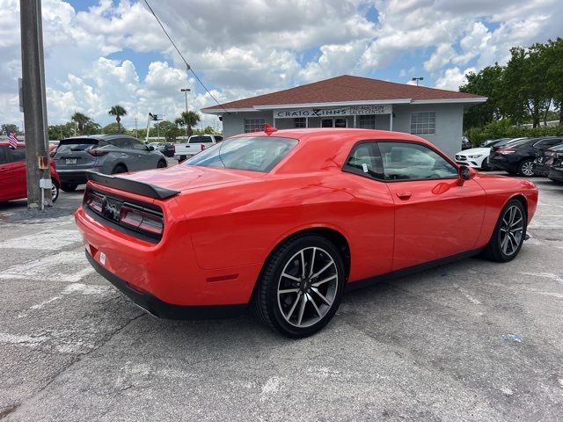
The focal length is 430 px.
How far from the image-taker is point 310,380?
8.52ft

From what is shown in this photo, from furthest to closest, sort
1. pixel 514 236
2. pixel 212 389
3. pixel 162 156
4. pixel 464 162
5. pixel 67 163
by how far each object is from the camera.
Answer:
pixel 464 162 > pixel 162 156 > pixel 67 163 > pixel 514 236 > pixel 212 389

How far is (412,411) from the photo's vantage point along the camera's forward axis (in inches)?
90.6

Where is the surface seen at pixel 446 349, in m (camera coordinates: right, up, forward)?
(1.12, -0.94, 2.96)

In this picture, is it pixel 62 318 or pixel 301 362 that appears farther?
pixel 62 318

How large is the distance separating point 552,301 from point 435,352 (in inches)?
63.4

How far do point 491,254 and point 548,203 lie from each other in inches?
227

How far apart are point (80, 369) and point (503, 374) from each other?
261cm

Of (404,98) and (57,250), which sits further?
(404,98)

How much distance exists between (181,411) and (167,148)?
47159 millimetres

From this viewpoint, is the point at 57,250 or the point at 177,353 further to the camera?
the point at 57,250

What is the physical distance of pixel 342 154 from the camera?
11.3 ft

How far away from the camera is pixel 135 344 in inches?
120

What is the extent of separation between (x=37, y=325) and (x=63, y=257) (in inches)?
82.0

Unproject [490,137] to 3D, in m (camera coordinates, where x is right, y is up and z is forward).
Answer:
(17.32, 6.09, 35.97)

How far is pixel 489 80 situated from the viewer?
51.1 metres

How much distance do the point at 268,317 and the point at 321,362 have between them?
1.46 ft

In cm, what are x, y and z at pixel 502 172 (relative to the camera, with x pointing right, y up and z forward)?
(893, 154, 1752)

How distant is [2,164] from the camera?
8930mm

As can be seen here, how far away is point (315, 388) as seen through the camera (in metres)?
2.51

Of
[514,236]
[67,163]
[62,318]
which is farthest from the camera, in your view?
[67,163]

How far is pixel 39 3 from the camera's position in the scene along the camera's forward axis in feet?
27.8

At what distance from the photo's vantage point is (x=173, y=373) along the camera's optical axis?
8.77ft
